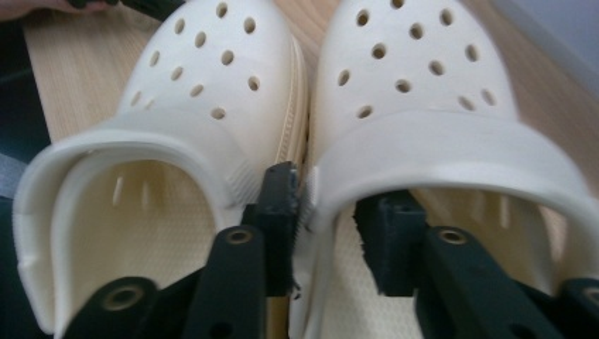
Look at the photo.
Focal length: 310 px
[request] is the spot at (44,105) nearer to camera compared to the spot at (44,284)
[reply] no
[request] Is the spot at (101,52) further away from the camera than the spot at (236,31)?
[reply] yes
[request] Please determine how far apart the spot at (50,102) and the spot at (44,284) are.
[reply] about 200 mm
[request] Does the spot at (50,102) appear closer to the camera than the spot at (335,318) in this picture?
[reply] no
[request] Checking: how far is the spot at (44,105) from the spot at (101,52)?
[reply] about 61 mm
